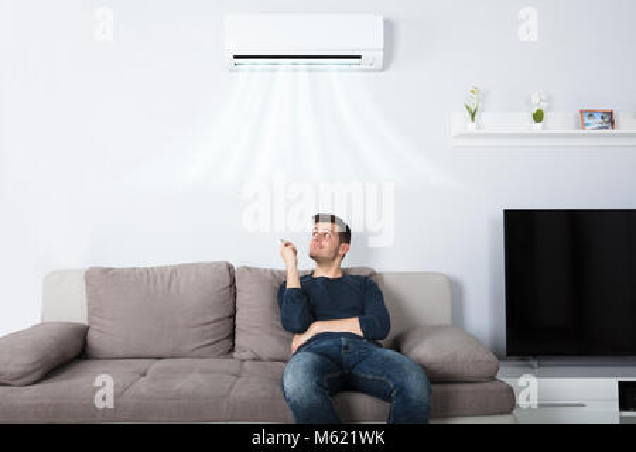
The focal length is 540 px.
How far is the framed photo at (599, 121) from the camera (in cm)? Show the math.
Endpoints: (580, 119), (614, 119)
Actual size ~ 17.8 cm
Size in the image = 614 - 580 = 34 px
Depth = focal length * actual size / size in the image = 540 * 17.8 / 34 = 282.7 cm
